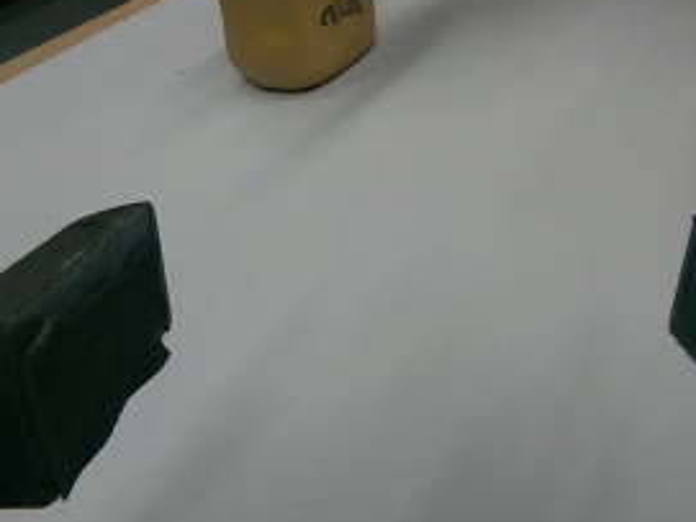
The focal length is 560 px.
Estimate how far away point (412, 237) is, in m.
0.202
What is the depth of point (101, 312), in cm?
7.7
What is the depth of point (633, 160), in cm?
21.5
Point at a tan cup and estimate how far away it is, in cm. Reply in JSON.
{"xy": [294, 9], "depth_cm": 26.3}
